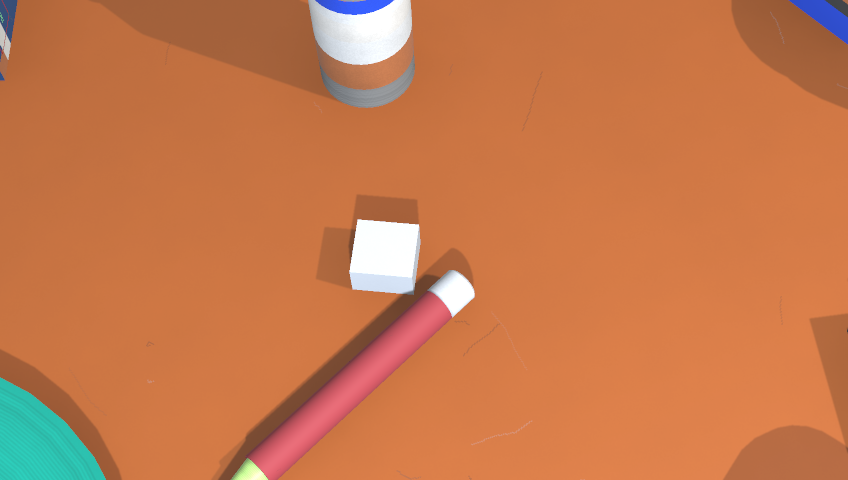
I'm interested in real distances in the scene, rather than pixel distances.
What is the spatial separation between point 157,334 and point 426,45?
189 millimetres

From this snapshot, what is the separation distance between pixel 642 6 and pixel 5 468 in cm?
35.9

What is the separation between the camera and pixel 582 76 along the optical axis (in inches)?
25.60

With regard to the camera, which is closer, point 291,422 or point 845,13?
point 291,422

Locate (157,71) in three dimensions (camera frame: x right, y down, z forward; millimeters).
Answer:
(-127, -80, 660)

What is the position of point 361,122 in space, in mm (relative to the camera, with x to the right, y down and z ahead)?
(-29, -54, 643)

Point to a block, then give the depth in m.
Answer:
[385, 257], 0.590 m

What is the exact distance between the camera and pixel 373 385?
57.0cm

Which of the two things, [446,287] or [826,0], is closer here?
[446,287]

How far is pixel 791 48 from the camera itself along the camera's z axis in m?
0.65

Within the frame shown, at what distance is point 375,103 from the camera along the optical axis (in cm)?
64.4

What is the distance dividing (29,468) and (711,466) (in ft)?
0.90

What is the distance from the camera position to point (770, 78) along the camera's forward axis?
2.120 ft

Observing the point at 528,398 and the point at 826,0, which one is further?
the point at 826,0

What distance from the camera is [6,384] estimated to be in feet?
1.87

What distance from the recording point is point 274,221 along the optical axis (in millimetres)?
620

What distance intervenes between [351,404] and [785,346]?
0.603 feet

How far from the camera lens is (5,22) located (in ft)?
2.17
